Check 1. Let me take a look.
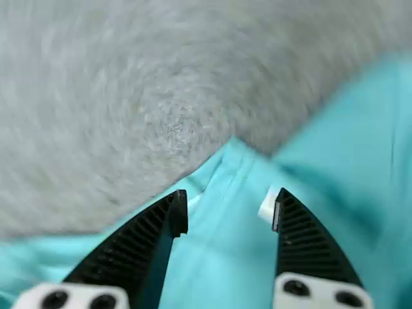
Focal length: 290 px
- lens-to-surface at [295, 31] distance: 18 cm
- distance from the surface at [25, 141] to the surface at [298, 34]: 18 cm
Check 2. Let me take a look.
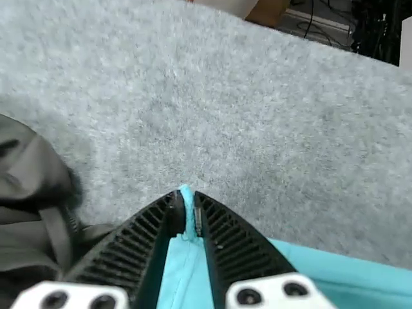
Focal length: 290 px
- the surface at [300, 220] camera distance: 23 cm
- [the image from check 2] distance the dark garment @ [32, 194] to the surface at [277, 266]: 18 cm
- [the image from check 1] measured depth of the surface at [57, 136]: 19 cm
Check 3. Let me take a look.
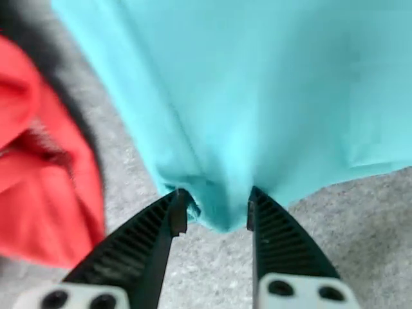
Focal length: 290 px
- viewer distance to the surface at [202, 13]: 11 cm
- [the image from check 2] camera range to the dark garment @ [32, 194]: 20 cm
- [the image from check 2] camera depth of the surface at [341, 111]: 25 cm
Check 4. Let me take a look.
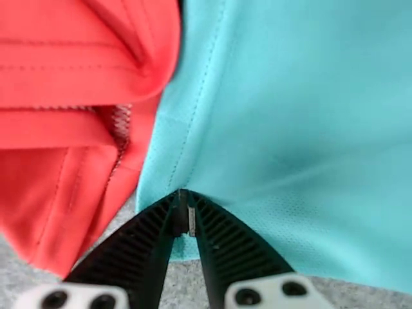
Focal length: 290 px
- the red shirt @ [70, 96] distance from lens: 8 cm
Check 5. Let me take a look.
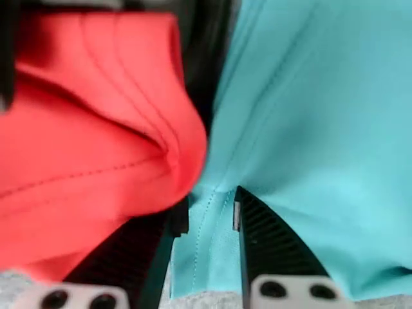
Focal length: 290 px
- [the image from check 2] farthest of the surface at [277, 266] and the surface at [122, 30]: the surface at [122, 30]
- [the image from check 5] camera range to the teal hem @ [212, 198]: 13 cm
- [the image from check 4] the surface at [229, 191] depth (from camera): 12 cm
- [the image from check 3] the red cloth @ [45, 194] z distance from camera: 13 cm
